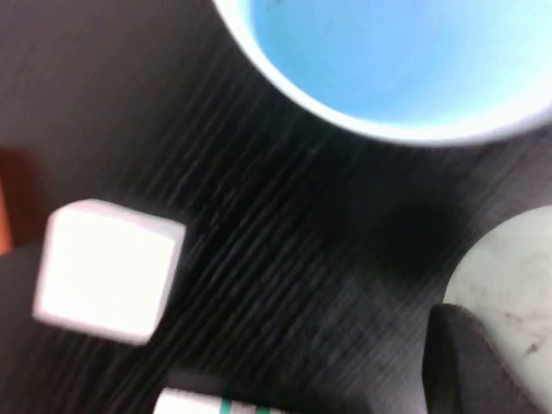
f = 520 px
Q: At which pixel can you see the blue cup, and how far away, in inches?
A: x=387, y=59, 6 inches
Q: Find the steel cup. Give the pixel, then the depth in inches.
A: I can't answer that: there isn't a steel cup in the photo.
